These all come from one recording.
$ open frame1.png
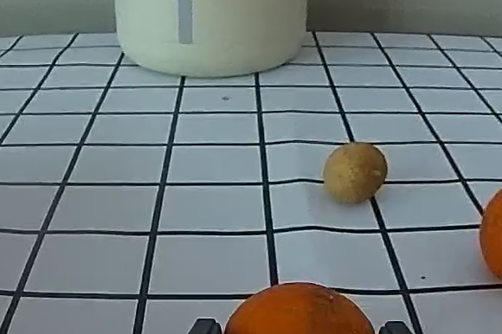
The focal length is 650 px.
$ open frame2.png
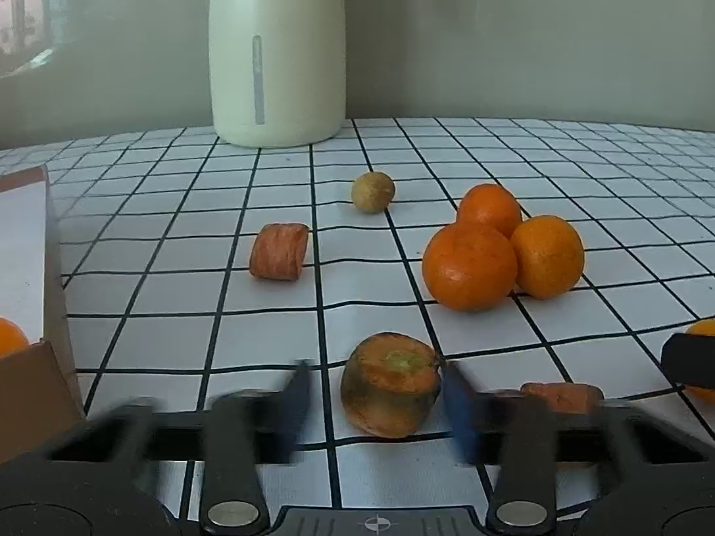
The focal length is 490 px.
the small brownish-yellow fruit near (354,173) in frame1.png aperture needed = 2.8 cm.
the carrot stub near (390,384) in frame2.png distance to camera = 13.6 cm.
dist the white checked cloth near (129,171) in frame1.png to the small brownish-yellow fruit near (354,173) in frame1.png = 10.6 cm.
